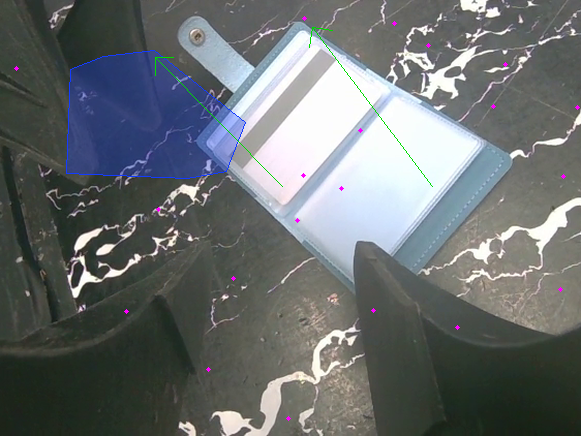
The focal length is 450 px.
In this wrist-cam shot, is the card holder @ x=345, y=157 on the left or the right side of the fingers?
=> To center on the card holder @ x=345, y=157, the arm must translate right.
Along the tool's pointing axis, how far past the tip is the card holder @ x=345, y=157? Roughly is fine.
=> Only counting the approach direction, the card holder @ x=345, y=157 is forward of the fingertip plane by 10 cm.
